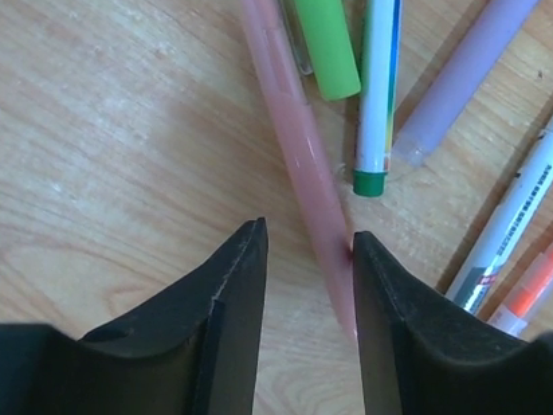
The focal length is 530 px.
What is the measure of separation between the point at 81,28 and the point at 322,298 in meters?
0.103

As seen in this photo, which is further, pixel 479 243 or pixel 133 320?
pixel 479 243

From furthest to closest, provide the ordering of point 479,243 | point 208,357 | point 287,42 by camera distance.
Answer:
point 479,243 > point 287,42 > point 208,357

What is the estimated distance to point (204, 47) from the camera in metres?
0.139

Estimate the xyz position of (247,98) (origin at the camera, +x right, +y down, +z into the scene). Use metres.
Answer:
(-0.008, -0.030, 0.144)

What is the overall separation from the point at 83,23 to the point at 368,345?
0.105 metres

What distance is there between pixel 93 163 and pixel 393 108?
0.274 feet

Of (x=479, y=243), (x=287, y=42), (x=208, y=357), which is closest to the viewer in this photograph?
(x=208, y=357)

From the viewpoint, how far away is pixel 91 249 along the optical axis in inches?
6.02

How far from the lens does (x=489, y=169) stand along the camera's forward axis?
0.157 metres

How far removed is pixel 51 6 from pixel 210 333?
99mm

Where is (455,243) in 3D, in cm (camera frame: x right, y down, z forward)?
(5.7, 1.1, 16.4)

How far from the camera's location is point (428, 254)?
164mm

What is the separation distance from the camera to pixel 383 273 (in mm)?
106

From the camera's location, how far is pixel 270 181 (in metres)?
0.152

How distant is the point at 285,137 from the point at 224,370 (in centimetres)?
7.1

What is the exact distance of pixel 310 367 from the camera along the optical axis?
0.562 ft

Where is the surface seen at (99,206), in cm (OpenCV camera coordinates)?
(-4.9, -0.1, 14.9)

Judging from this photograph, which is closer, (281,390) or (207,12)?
(207,12)

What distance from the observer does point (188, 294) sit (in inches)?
3.79

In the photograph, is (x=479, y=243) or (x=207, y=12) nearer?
(x=207, y=12)

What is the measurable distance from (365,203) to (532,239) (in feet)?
0.190

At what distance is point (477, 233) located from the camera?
16.4cm
